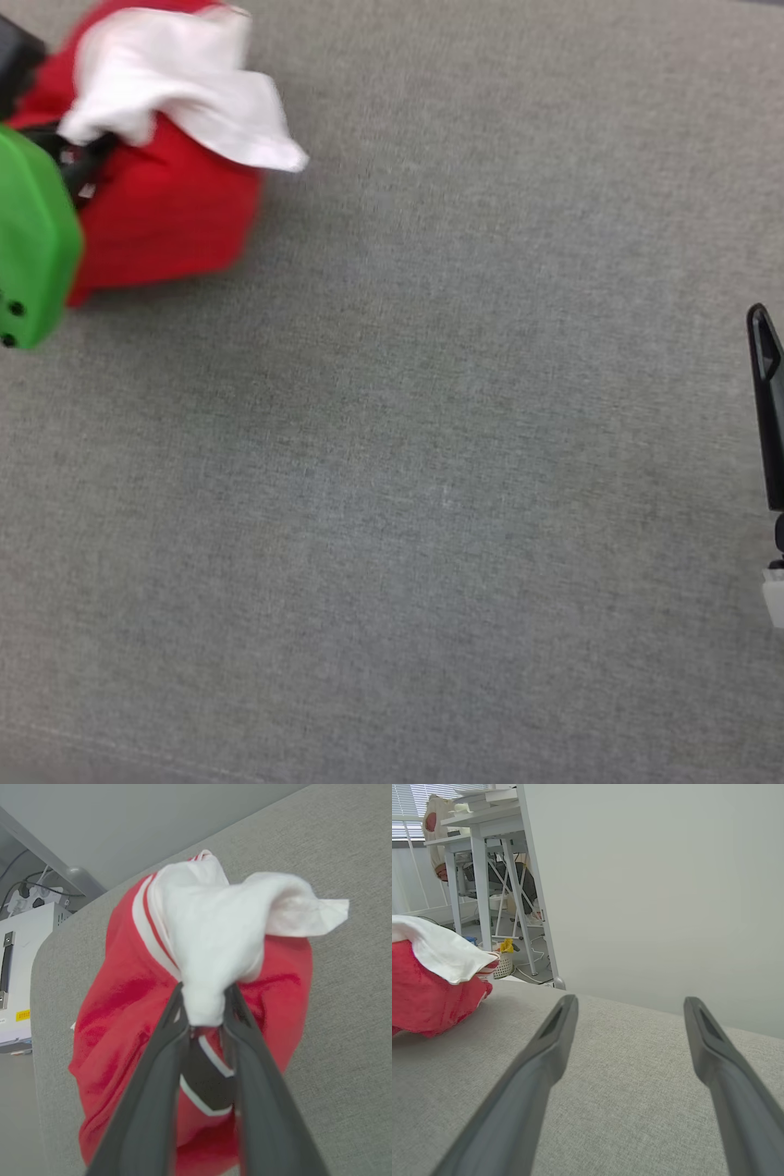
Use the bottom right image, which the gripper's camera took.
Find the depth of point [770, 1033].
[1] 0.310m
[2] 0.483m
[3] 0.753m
2
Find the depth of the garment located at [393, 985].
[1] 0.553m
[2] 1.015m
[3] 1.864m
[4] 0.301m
4
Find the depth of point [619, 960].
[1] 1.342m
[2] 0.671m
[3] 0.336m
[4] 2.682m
2
